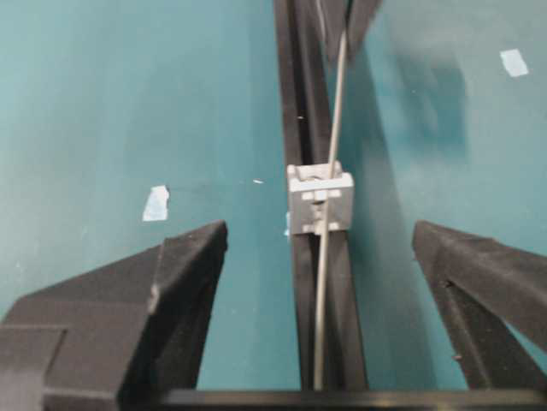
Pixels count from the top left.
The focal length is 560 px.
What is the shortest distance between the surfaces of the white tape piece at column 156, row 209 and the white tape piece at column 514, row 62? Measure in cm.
17.7
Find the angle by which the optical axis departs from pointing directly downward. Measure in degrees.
34
